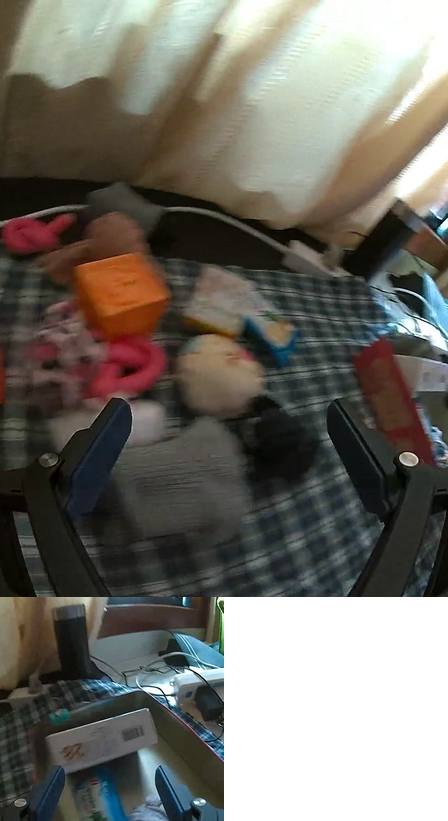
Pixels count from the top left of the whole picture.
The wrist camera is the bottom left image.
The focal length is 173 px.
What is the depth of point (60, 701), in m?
0.32
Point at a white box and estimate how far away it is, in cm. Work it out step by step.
Location: (101, 739)
Edges: (49, 757), (154, 727)
Span in pixels = √((154 − 49)² + (757 − 727)²) = 109 px
Actual span ≈ 11.4 cm
Depth = focal length × actual span ÷ span in pixels = 173 × 11.4 ÷ 109 = 18.1 cm
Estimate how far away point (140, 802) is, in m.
0.18
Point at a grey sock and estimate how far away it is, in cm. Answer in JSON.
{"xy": [152, 820], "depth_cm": 13.2}
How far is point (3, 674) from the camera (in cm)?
34.0
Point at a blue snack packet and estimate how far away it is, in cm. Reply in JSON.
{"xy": [107, 820], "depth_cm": 13.7}
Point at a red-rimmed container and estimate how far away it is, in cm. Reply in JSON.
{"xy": [197, 744], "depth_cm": 18.3}
